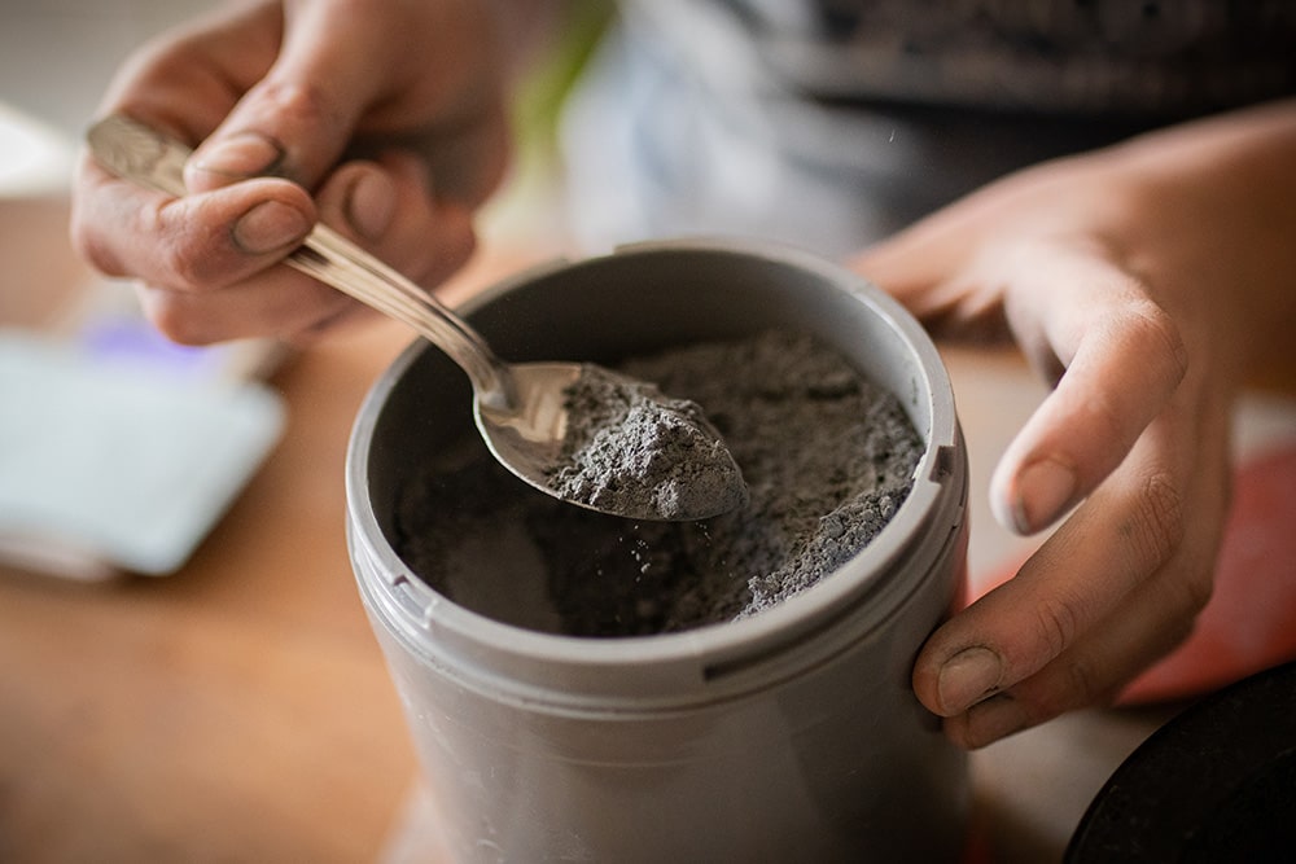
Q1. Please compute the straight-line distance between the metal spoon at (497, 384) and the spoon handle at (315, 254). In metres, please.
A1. 0.041 m

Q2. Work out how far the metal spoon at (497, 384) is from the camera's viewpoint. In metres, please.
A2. 0.310 m

